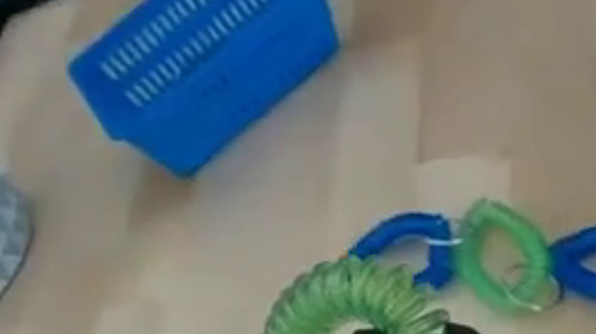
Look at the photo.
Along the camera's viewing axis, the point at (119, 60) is 505 mm out.
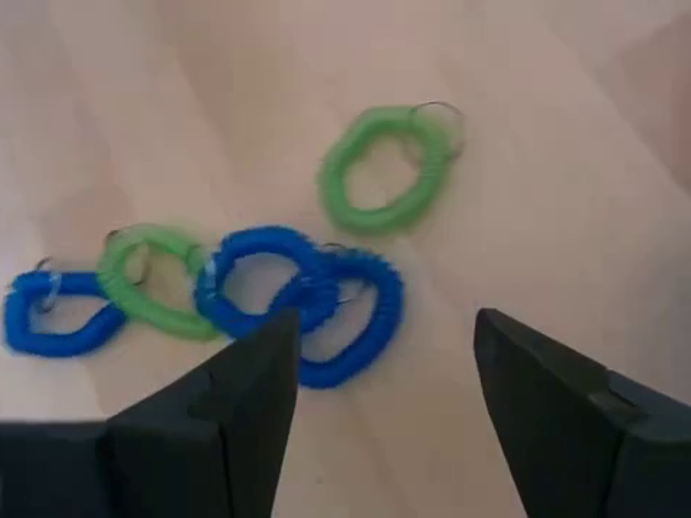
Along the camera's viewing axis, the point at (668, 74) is 175 mm out.
